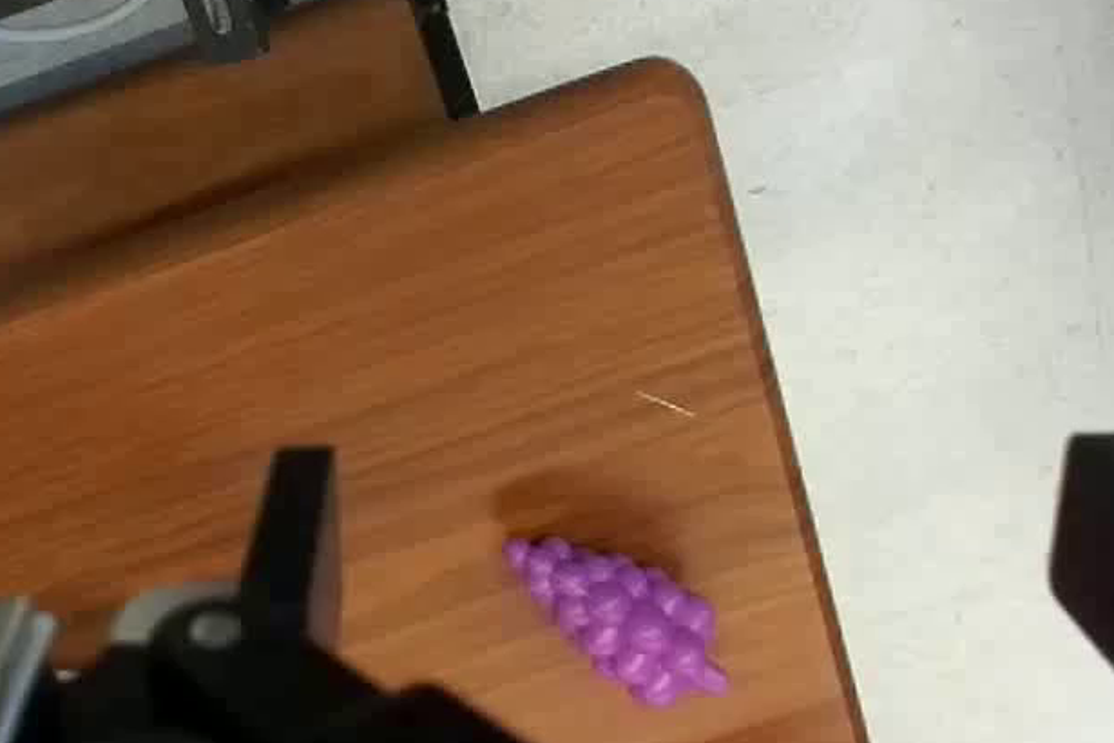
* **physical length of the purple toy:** 8.6 cm.
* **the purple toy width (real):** 3.4 cm.
